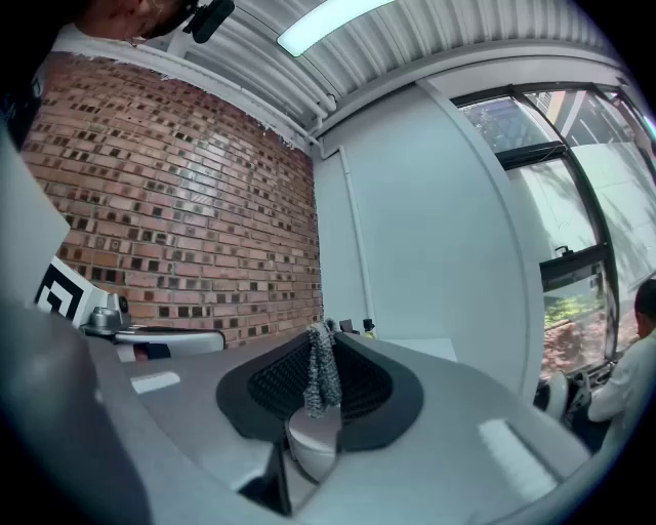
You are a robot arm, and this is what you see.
Say how far point column 226, row 211 is from point column 211, row 170. Measure in mm. Just the number.
260
Okay, point column 403, row 172 versus point column 211, row 170: which one's closer to the camera?
point column 211, row 170
Work out how far point column 242, row 286 is from point column 349, row 290. Measure in mm. Just the number.
665
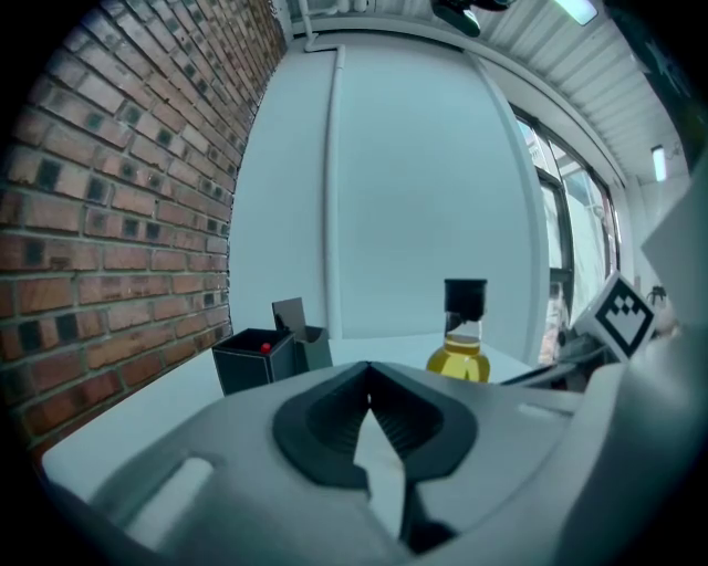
Say how far point column 267, row 149 is from point column 358, row 182. Measure in mm. Just the number.
404
Work out how far point column 352, row 343 is from point column 361, row 232. Measure in mm. Just the number.
346
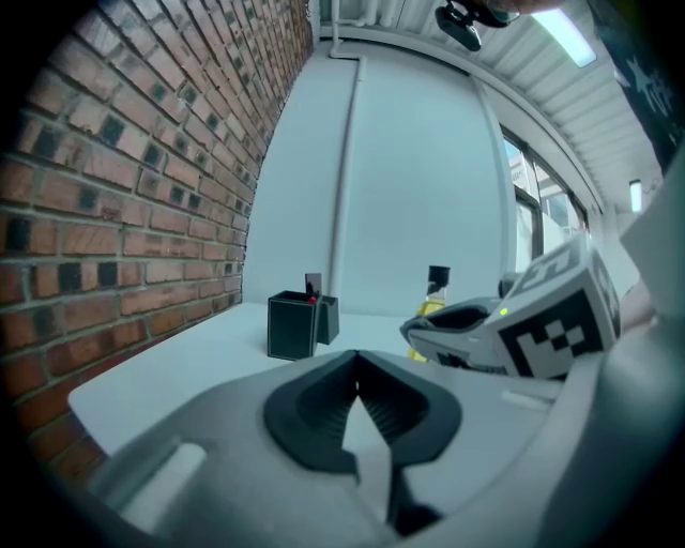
Say how far point column 378, row 328 is from point column 255, row 260. Measure in mm. Just the number.
540
Work out how far point column 267, row 195 is from point column 314, row 151. Measure in mm. Just the number.
282
